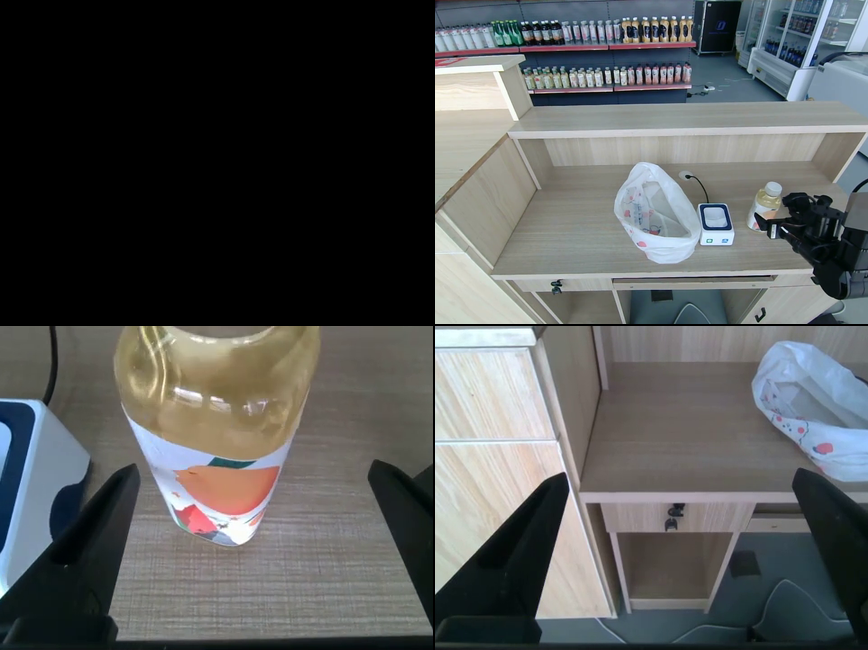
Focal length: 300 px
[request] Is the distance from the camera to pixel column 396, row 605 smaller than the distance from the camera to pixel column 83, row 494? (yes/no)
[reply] Yes
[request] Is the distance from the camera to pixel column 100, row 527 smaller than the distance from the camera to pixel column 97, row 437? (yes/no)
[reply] Yes
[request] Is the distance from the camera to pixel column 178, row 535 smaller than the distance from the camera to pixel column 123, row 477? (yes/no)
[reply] No
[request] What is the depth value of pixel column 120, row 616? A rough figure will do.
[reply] 18 cm
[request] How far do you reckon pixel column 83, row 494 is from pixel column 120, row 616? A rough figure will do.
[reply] 9 cm
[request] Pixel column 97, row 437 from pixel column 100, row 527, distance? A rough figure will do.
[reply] 17 cm
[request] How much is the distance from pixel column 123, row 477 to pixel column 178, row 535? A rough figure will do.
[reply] 10 cm
